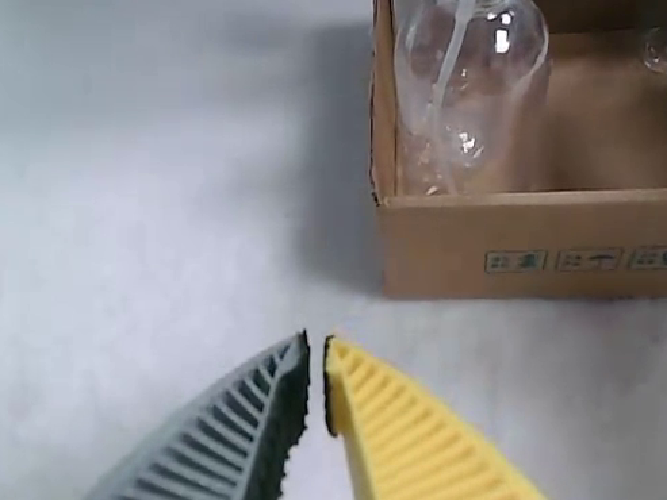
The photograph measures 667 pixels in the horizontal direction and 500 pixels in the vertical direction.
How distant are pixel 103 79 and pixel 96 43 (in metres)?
0.037

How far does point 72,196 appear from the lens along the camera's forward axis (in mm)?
309

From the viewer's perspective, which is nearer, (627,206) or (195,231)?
(627,206)

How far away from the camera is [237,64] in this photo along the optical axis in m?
0.353

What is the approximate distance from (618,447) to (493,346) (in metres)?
0.055

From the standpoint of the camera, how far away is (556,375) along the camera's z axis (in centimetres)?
23.1

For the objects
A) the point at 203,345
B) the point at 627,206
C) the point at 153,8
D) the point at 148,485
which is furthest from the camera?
the point at 153,8

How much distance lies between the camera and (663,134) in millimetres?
298

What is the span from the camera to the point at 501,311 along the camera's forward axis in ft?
0.813

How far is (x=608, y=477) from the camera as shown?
8.20 inches

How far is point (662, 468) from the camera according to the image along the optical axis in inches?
8.17

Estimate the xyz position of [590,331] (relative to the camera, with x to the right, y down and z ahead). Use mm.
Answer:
(101, 32, 238)

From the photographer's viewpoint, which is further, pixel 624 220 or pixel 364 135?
pixel 364 135

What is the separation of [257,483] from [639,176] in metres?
0.256

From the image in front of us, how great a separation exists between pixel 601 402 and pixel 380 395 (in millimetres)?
143

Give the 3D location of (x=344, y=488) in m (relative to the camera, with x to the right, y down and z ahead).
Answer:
(0.004, 0.082, 0.215)

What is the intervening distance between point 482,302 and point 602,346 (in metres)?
0.048

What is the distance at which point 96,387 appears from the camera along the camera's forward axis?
24.8 cm

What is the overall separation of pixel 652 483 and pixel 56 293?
0.813ft

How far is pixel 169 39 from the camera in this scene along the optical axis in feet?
1.224

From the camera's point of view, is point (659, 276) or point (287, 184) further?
point (287, 184)

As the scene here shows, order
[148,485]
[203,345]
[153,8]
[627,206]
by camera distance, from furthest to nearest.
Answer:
[153,8] > [203,345] > [627,206] > [148,485]

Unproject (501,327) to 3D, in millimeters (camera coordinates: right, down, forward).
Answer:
(67, 31, 244)
